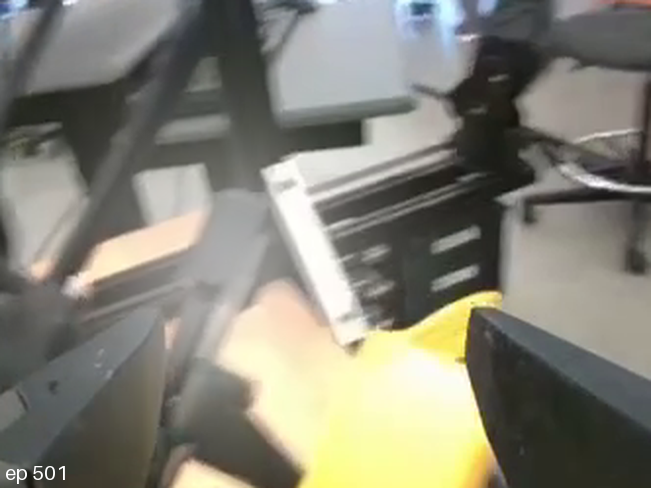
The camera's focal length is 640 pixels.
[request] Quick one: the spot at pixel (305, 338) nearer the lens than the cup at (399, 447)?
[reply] no
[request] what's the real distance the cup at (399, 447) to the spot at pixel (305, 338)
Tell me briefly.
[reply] About 30.5 cm apart.
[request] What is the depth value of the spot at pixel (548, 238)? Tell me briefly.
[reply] 199.7 cm, roughly.
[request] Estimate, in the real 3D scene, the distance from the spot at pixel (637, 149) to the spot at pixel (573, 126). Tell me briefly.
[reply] I get 46.6 cm.
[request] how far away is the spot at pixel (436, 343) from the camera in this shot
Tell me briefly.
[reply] The spot at pixel (436, 343) sits about 20.2 cm away.
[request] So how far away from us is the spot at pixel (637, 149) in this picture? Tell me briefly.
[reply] Approximately 193.9 cm.
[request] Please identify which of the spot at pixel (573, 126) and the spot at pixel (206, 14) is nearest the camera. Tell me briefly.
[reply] The spot at pixel (206, 14) is closer to the camera.
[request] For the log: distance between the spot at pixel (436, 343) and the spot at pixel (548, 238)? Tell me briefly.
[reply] Somewhere around 190.2 cm.
